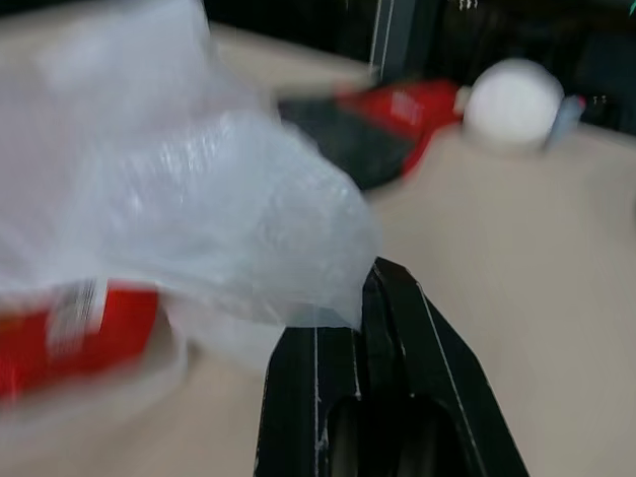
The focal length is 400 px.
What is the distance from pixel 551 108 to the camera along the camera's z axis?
354 mm

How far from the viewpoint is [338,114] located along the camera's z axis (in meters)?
0.37

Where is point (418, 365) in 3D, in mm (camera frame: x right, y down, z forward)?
(15, 19, 60)

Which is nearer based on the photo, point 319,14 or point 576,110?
point 576,110

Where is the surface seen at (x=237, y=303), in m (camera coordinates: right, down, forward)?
(-0.015, 0.012, 0.074)

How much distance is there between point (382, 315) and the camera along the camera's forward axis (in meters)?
0.07

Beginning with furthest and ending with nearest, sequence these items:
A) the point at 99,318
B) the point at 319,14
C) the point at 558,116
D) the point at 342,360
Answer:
the point at 319,14 → the point at 558,116 → the point at 99,318 → the point at 342,360

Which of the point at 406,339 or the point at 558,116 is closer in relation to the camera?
the point at 406,339

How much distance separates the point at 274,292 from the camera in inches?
2.89

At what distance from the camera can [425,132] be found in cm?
36.1

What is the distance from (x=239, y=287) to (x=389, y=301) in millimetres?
27

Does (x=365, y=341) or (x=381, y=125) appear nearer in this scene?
(x=365, y=341)

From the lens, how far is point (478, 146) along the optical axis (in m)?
0.39

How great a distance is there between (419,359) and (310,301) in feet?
0.07

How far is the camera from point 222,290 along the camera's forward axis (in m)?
0.07

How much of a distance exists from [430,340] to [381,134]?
305 mm

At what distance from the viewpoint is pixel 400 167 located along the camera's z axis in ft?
1.05

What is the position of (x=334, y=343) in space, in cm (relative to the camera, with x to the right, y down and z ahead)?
(0.3, 1.7, 6.4)

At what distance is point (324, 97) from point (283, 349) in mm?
371

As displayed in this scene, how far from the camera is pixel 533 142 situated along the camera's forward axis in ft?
1.19

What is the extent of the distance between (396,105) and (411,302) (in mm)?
348

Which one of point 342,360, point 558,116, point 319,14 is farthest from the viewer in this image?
point 319,14

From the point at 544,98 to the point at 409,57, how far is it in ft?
1.62
